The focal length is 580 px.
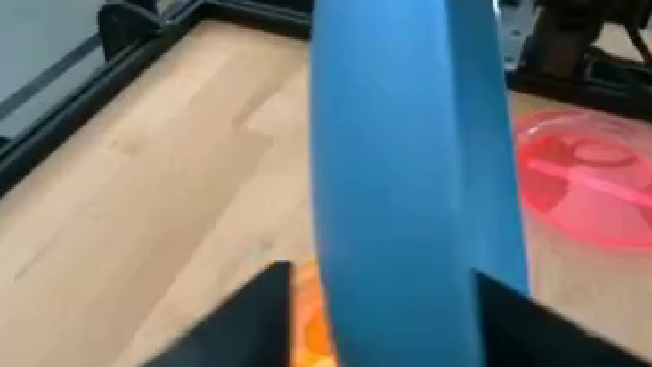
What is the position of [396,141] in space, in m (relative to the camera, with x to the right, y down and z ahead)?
(0.009, -0.006, 0.078)

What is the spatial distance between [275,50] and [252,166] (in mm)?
173

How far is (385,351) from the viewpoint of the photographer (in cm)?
8.0

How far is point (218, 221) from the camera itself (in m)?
0.42

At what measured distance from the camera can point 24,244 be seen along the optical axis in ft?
1.28

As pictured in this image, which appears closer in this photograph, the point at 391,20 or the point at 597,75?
the point at 391,20

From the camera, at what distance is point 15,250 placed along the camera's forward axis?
1.268 ft

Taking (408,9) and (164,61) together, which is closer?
(408,9)

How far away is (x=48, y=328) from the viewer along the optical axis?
0.34 metres

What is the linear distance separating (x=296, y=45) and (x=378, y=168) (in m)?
0.53

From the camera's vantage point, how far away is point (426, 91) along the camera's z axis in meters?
0.08

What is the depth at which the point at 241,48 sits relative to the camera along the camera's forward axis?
0.58 metres

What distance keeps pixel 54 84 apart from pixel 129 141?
68.88 inches

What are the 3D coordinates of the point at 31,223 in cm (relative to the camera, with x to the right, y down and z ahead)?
(-21.1, 2.9, 40.5)

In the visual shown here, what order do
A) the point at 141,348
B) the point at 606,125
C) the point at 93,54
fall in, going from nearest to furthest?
the point at 141,348 → the point at 606,125 → the point at 93,54

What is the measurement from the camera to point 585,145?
1.624 ft

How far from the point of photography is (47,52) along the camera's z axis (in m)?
2.15

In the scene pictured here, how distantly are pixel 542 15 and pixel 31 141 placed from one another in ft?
1.46

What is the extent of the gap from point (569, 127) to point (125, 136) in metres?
0.38

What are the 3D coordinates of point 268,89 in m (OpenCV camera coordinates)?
(-0.054, -0.086, 0.535)

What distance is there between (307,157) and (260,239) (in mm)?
94

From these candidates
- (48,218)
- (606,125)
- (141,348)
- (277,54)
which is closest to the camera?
(141,348)

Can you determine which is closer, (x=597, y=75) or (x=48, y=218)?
(x=48, y=218)
